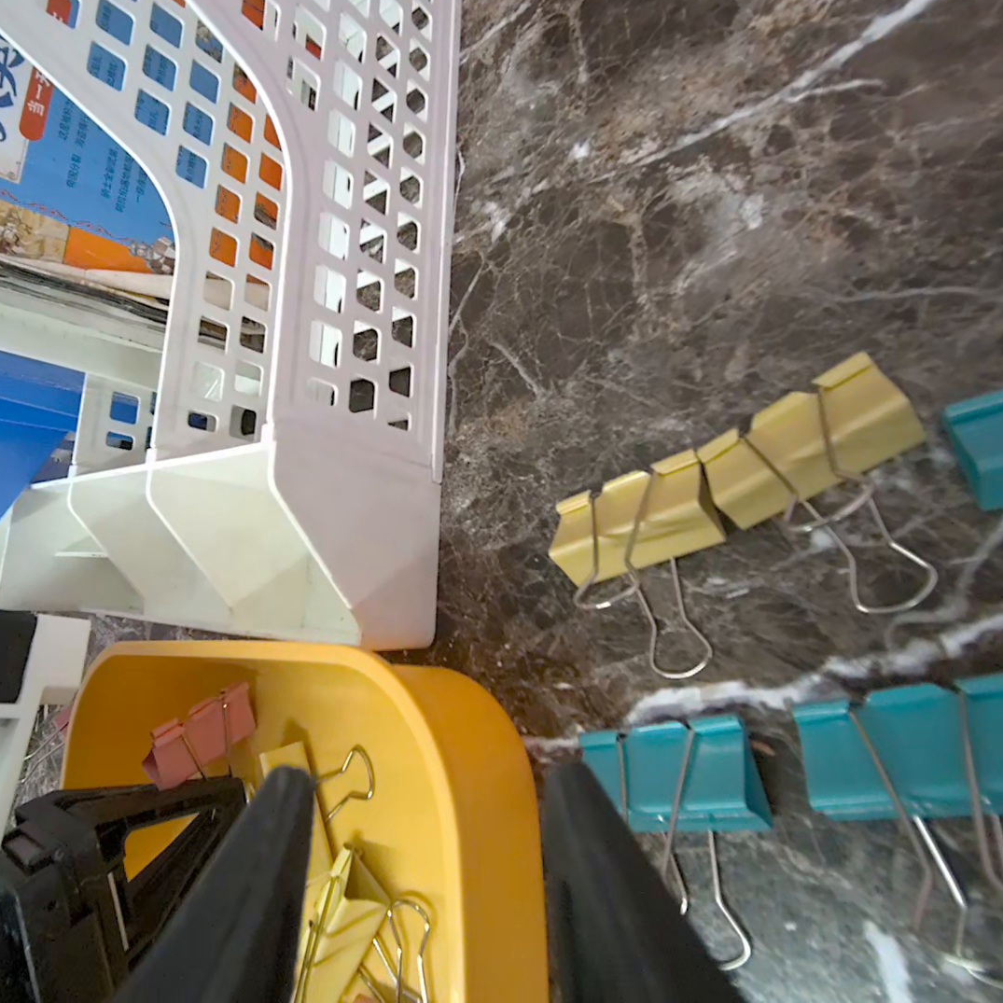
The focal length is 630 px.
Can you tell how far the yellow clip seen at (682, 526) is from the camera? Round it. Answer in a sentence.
The depth of the yellow clip seen at (682, 526) is 19 centimeters.

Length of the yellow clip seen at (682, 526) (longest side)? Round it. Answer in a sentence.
The longest side of the yellow clip seen at (682, 526) is approximately 5 centimeters.

